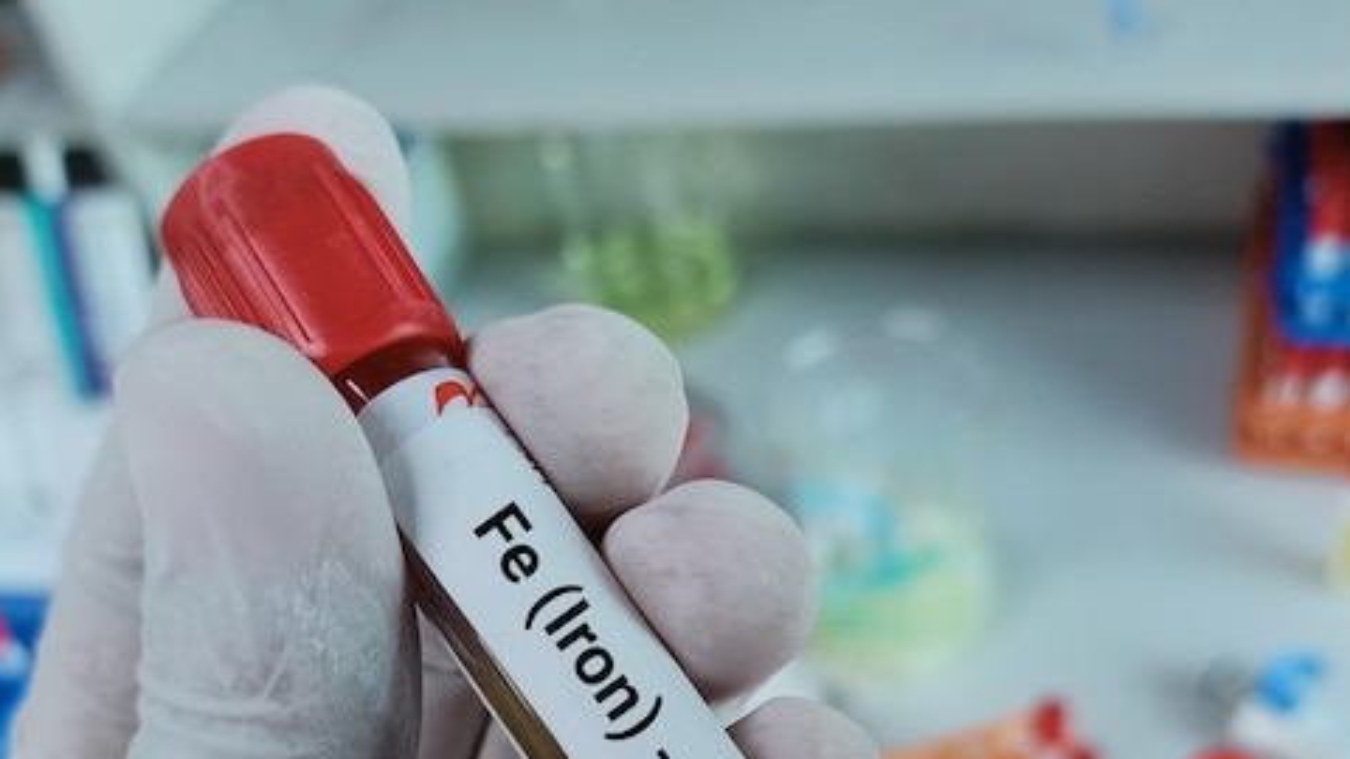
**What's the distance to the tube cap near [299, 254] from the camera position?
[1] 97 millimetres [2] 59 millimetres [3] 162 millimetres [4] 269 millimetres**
3

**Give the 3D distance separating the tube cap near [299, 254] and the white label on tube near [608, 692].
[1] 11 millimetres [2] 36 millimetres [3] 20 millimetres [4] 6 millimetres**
2

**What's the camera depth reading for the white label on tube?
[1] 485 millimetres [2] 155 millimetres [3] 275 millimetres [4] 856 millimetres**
2

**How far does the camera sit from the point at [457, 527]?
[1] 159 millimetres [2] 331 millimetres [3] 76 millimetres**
1

